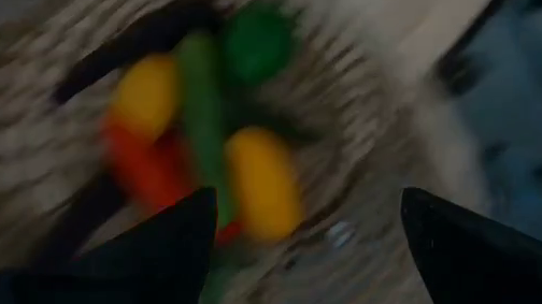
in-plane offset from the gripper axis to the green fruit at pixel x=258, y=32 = left 3.0 cm / up 4.3 cm
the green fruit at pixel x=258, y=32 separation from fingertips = 22.1 cm
